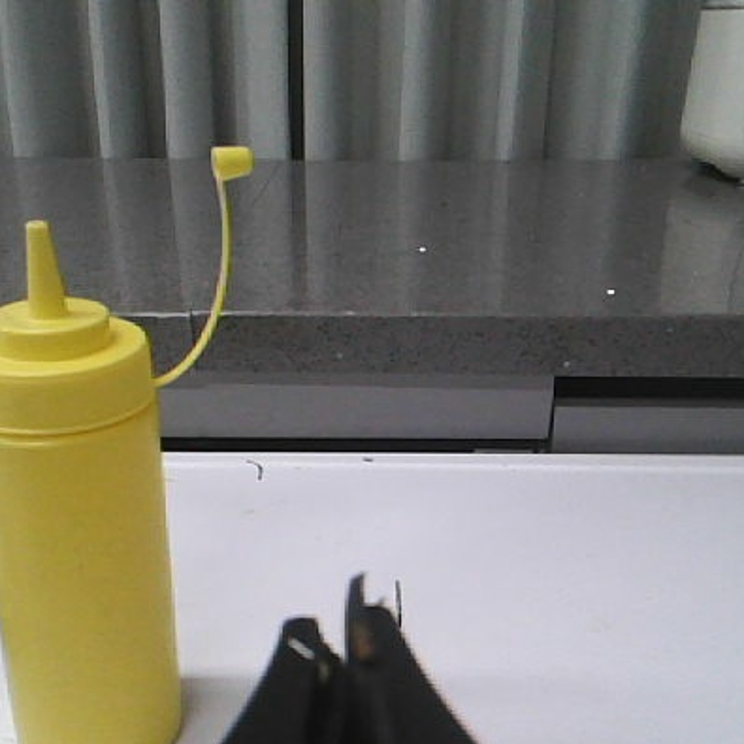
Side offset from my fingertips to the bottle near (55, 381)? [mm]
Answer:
I'd say 86 millimeters to the left.
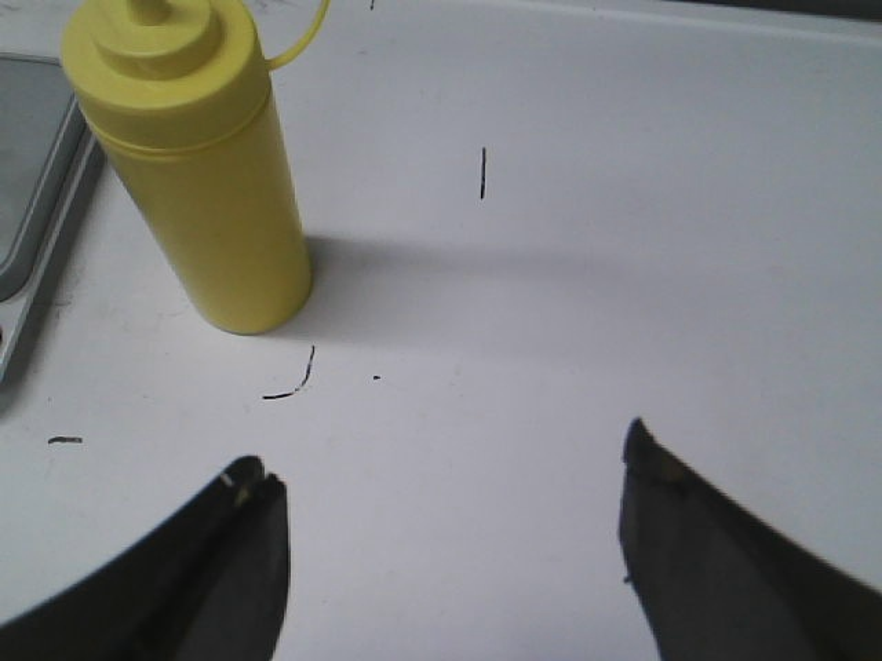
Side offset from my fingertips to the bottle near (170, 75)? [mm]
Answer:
I'd say 86 millimeters to the left.
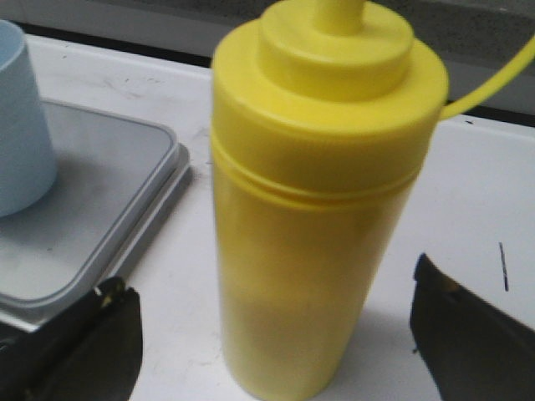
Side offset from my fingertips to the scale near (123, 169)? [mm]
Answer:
I'd say 94 millimeters to the left.
